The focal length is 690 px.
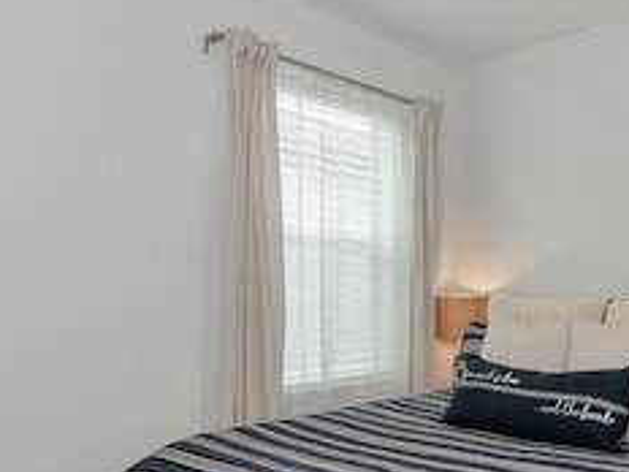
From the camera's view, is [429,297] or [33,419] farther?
[429,297]

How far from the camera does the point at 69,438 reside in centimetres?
278

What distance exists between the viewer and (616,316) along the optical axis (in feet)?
8.30

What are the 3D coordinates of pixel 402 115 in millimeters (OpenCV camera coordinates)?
(510, -646, 3820)

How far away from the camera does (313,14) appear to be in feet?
11.7

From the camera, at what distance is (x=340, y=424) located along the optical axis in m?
2.39

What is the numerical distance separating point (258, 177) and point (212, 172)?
0.59 feet

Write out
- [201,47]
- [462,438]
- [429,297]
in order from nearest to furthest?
[462,438] < [201,47] < [429,297]

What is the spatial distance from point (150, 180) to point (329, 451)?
4.84ft

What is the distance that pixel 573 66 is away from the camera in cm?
355

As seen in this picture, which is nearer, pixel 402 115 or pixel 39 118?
pixel 39 118

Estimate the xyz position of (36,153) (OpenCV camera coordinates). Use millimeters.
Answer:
(-893, -266, 2800)

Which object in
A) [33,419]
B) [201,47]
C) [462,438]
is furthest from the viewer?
[201,47]

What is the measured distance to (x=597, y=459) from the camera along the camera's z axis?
178 cm

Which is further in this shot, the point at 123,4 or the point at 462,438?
the point at 123,4

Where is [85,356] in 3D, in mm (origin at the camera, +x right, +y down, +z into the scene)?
(-783, 460, 2847)

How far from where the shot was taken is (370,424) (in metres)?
2.38

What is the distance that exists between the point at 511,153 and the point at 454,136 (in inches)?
16.4

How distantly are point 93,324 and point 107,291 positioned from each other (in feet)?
0.43

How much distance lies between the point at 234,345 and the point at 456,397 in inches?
41.9

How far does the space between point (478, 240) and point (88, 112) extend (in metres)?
2.10

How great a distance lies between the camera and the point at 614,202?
328cm

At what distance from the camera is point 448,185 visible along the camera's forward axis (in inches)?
162
